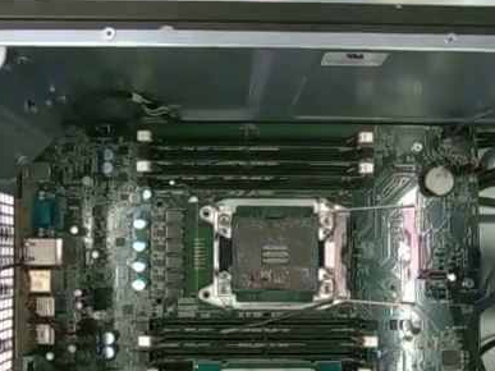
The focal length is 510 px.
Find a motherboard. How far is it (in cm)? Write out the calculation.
Pixel: (197, 241)
Endpoints: (20, 294), (468, 304)
Size in the image = √((468 − 20)² + (304 − 294)²) = 448 px
Real size ≈ 30.0 cm
Depth = focal length × real size ÷ size in the image = 510 × 30.0 ÷ 448 = 34.2 cm
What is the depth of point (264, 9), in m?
0.203
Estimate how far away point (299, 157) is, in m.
0.352
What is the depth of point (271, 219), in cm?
34.9
